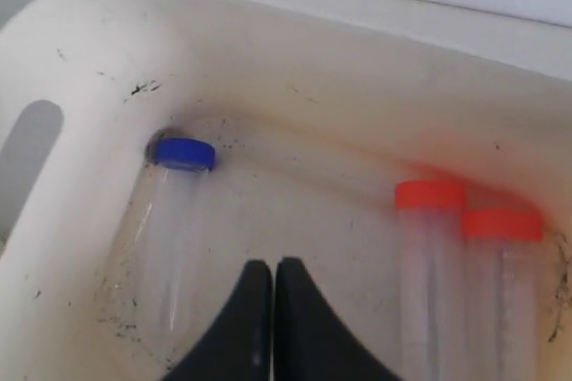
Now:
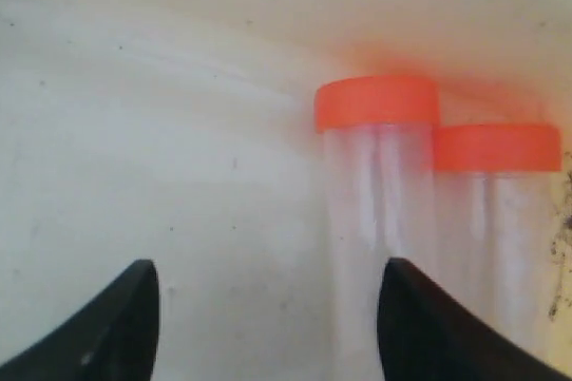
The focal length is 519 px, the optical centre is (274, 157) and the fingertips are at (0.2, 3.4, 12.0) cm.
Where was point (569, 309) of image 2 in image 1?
[562, 334]
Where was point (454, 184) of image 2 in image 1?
[476, 242]
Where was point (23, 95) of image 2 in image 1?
[245, 181]
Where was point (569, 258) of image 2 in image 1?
[565, 300]
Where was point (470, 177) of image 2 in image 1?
[484, 240]
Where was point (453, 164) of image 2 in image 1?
[473, 231]
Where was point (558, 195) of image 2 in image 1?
[556, 259]
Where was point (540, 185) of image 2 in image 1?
[531, 249]
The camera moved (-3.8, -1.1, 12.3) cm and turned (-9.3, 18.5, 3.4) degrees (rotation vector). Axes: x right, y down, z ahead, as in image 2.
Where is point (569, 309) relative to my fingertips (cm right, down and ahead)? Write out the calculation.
In image 1: (562, 334)
Lens distortion: small
Corrected for the turn = (562, 334) rotated by (9.3, -18.5, -3.4) degrees = (370, 219)
Disparity in x = 370 − 569 = -199 px
Pixels from centre = 370 − 274 = 96 px
Depth = (focal length × move right − pixels from centre × move ahead) / disparity = (519 × (-3.8) − 96 × 12.3) / (-199) = (-1972.2 − 1180.8) / (-199) = -3153 / (-199) = 15.8 cm
Right of the camera = (x − centre x) × depth / focal length = (569 − 274) × 15.8 / 519 = 9.0 cm
Down from the camera = (y − centre y) × depth / focal length = (309 − 157) × 15.8 / 519 = 4.6 cm
Offset = (right, down, depth) − fingertips = (9.0, 4.6, 15.8) − (0.2, 3.4, 12.0) = (8.8, 1.2, 3.8) cm
Between the fingers? no
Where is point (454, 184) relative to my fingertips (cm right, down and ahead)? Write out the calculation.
In image 1: (476, 242)
Lens distortion: small
Corrected for the turn = (476, 242) rotated by (9.3, -18.5, -3.4) degrees = (299, 147)
Disparity in x = 299 − 454 = -155 px
Pixels from centre = 299 − 274 = 25 px
Depth = (focal length × move right − pixels from centre × move ahead) / disparity = (519 × (-3.8) − 25 × 12.3) / (-155) = (-1972.2 − 307.5) / (-155) = -2279.7 / (-155) = 14.7 cm
Right of the camera = (x − centre x) × depth / focal length = (454 − 274) × 14.7 / 519 = 5.1 cm
Down from the camera = (y − centre y) × depth / focal length = (184 − 157) × 14.7 / 519 = 0.8 cm
Offset = (right, down, depth) − fingertips = (5.1, 0.8, 14.7) − (0.2, 3.4, 12.0) = (4.9, -2.6, 2.7) cm
Between the fingers? no
